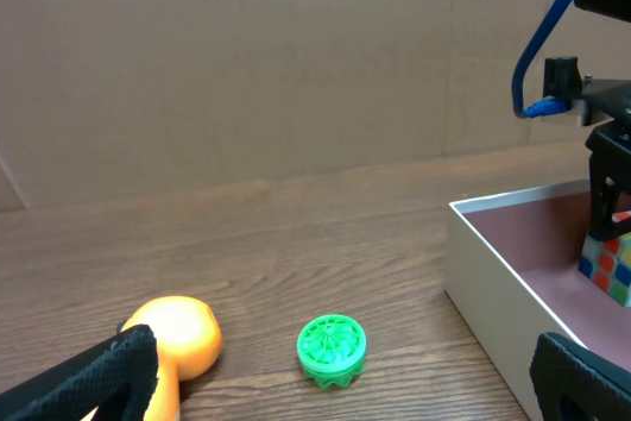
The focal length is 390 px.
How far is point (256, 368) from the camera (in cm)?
29.6
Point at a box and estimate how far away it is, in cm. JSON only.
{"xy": [521, 291], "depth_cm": 22.8}
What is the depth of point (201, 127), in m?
0.547
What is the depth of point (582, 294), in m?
0.334
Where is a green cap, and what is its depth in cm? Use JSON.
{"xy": [330, 338], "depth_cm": 28.5}
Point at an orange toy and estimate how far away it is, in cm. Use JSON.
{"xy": [177, 315], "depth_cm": 27.2}
